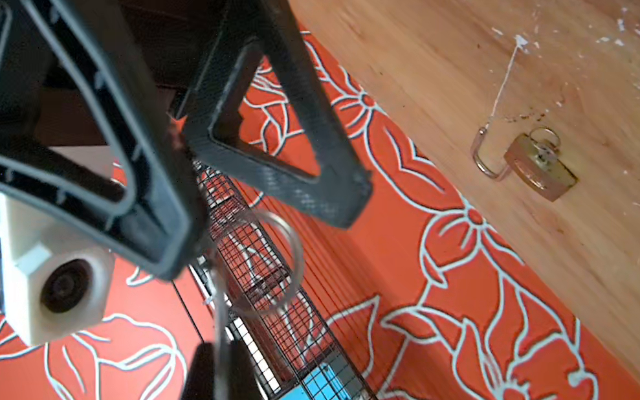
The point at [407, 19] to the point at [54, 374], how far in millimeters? 747 mm
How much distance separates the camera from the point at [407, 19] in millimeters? 483 mm
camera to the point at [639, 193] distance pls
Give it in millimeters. 406 mm
